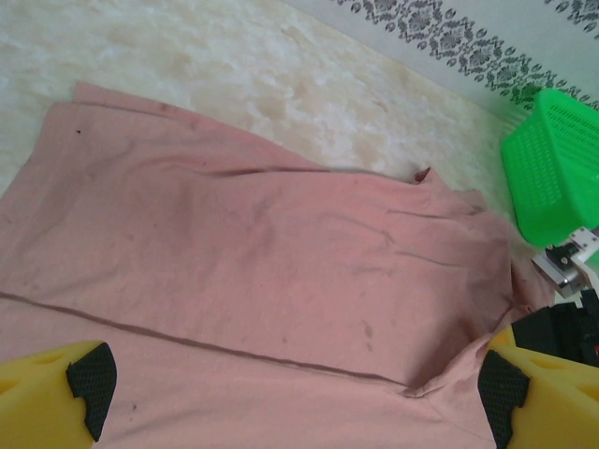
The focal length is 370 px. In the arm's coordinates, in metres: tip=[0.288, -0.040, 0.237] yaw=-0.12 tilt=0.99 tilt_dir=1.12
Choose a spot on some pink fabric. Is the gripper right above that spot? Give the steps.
Pink fabric: pixel (279, 301)
Spot straight below the gripper: (161, 391)
Offset right in the picture ≈ 0.094 m
Offset up in the picture ≈ 0.081 m
Picture right, in the arm's axes = (cos(yaw), sin(yaw)) = (cos(-0.12), sin(-0.12)) = (0.993, -0.120)
Picture up, in the arm's axes = (-sin(yaw), cos(yaw)) = (0.120, 0.993)
Move = offset right × picture right + offset up × picture up = 0.094 × (0.993, -0.120) + 0.081 × (0.120, 0.993) = (0.103, 0.069) m
Goal = tip + move = (0.288, -0.040) + (0.103, 0.069) = (0.391, 0.029) m
Length of the move = √(0.103² + 0.069²) = 0.124 m
Lined up (within 0.02 m)? 0.124 ≥ 0.02, so no
